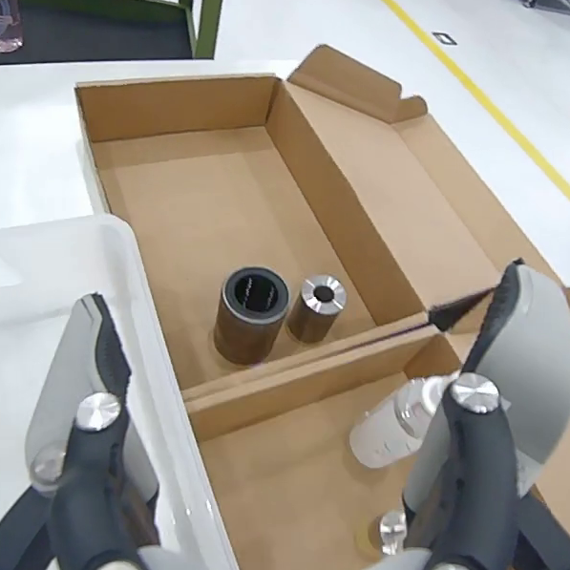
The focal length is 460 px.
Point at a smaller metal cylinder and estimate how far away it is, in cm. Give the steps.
Position in the image: (323, 304)
Edge pixels: (303, 342), (331, 276)
Size in pixels = √((331 − 303)² + (342 − 276)²) = 72 px
True size ≈ 6.4 cm
Depth = focal length × true size / size in pixels = 460 × 6.4 / 72 = 40.9 cm
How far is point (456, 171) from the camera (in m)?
0.61
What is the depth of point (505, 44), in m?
2.58
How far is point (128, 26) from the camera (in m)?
0.92
